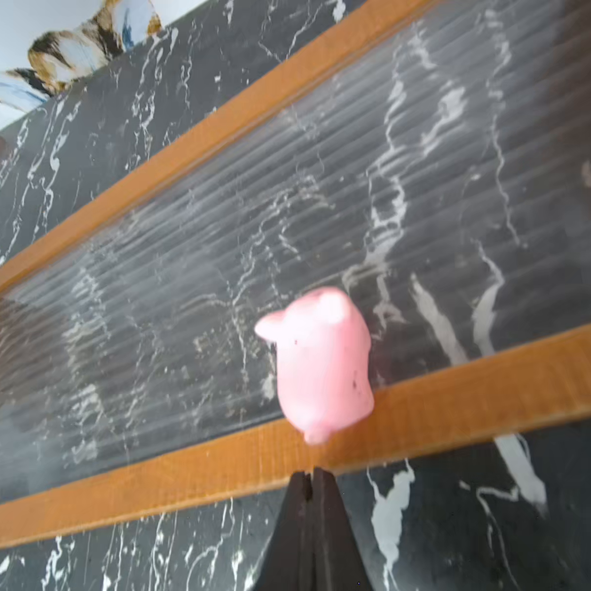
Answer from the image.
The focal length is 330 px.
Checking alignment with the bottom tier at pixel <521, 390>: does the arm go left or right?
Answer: right
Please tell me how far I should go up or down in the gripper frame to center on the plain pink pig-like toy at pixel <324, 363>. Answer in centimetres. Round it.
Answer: up 3
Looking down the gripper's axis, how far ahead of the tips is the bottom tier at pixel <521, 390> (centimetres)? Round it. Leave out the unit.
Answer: 1
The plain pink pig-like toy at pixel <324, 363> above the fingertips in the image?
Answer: yes
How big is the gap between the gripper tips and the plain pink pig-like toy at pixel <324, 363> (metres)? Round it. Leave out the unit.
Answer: 0.03
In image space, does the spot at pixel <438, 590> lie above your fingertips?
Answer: no
